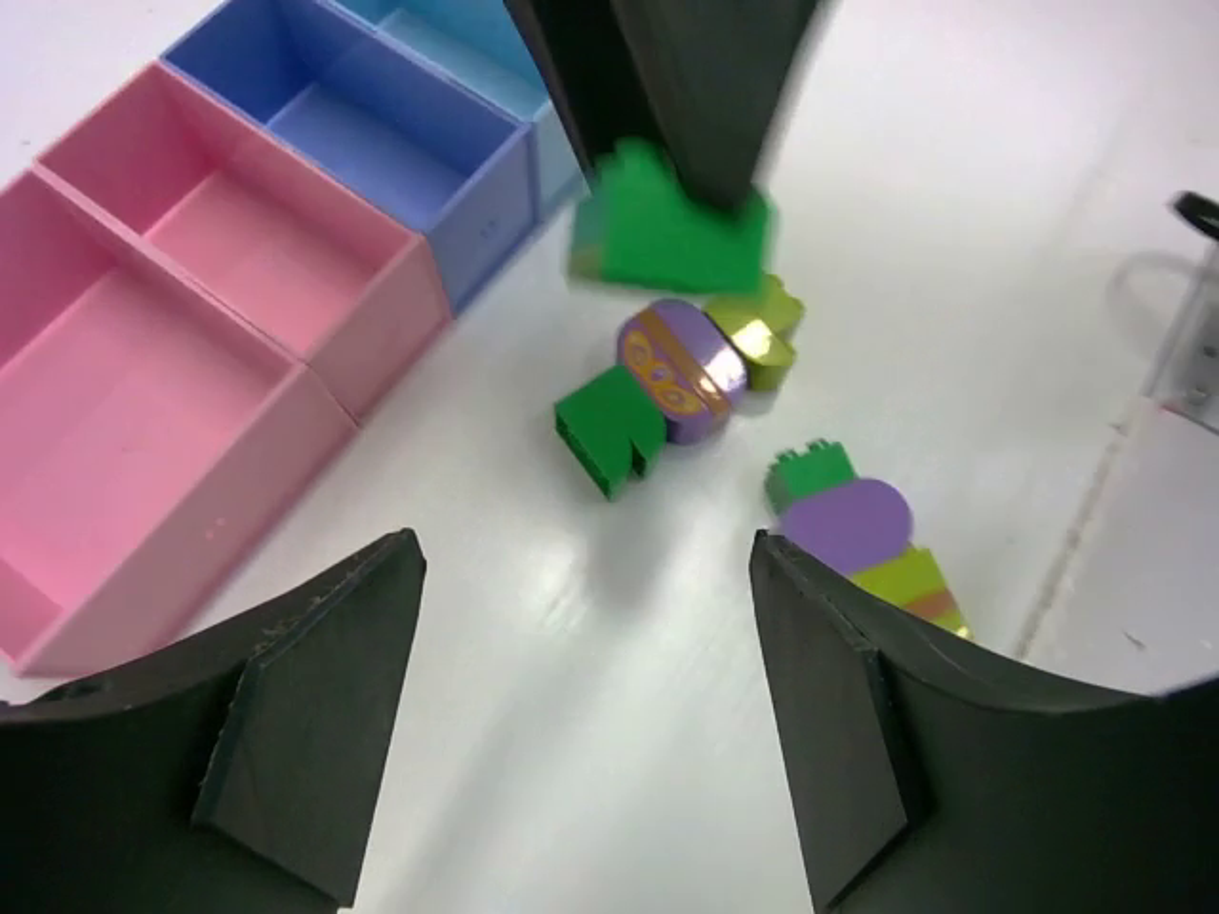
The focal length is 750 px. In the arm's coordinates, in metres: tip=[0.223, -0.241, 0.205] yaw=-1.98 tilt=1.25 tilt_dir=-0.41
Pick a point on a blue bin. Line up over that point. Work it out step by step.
Blue bin: pixel (416, 143)
Spot straight below the gripper: (596, 663)
Offset right in the image ≈ -0.101 m
Offset up in the image ≈ 0.279 m
Image right, in the arm's axes = (cos(yaw), sin(yaw)) = (cos(-1.98), sin(-1.98)) = (-0.398, -0.917)
Image up, in the arm's axes = (-sin(yaw), cos(yaw)) = (0.917, -0.398)
Move = offset right × image right + offset up × image up = -0.101 × (-0.398, -0.917) + 0.279 × (0.917, -0.398) = (0.296, -0.018) m
Goal = tip + move = (0.223, -0.241) + (0.296, -0.018) = (0.519, -0.259) m
Distance to move = √(0.296² + (-0.018)²) = 0.297 m
Lined up before the move (within 0.02 m)? 0.297 ≥ 0.02, so no
